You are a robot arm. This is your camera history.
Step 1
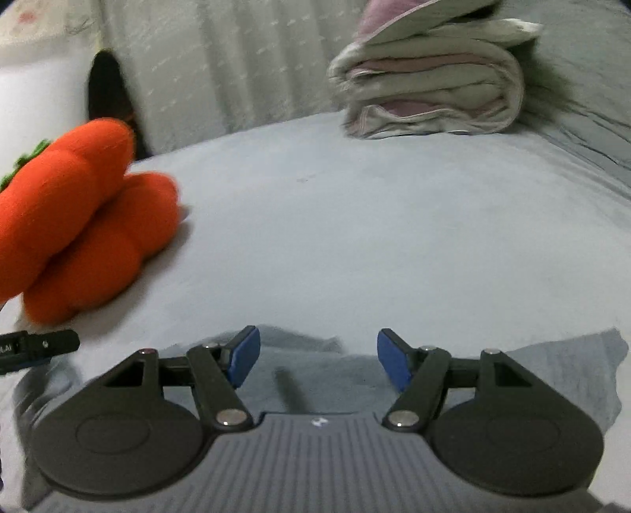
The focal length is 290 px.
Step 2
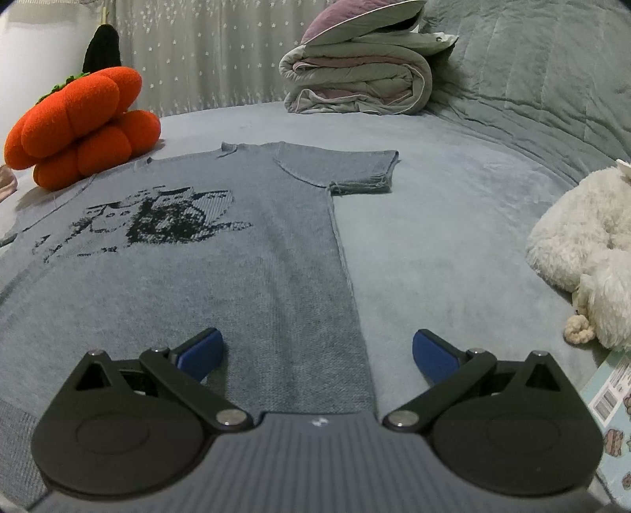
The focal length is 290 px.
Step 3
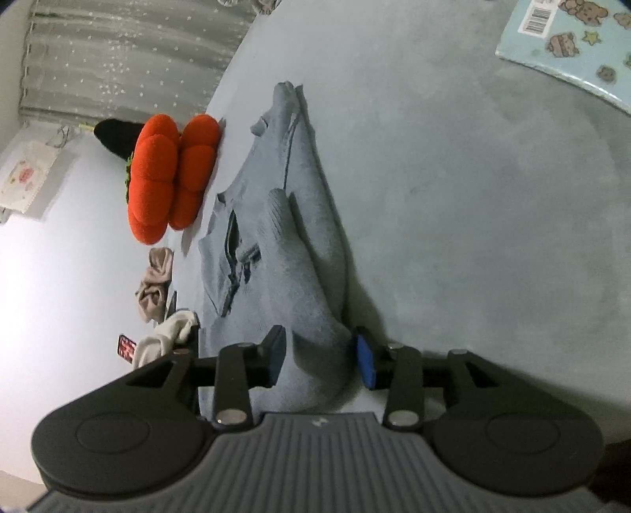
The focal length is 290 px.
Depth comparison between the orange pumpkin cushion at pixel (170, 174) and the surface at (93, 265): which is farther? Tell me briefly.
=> Probably the surface at (93, 265).
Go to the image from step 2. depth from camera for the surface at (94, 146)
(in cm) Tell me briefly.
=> Approximately 39.2 cm.
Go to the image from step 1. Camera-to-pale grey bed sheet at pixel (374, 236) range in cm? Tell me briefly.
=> Approximately 29.5 cm.
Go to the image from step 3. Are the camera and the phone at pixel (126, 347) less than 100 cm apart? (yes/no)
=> yes
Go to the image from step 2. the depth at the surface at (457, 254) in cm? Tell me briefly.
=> Looks like 19.6 cm.
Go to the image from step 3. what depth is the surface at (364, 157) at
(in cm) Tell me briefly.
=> Somewhere near 19.1 cm.
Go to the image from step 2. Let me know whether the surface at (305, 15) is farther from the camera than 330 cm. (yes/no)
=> no
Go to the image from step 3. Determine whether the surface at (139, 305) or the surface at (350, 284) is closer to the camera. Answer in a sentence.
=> It's the surface at (350, 284).
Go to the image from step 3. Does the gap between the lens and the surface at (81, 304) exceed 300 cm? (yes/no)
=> no
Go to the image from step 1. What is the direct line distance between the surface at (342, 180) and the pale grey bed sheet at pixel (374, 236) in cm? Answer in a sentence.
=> That's roughly 17.3 cm.
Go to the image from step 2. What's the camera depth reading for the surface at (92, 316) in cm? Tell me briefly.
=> Maybe 14.8 cm.
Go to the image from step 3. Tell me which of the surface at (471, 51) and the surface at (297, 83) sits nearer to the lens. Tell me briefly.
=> Closer: the surface at (471, 51)
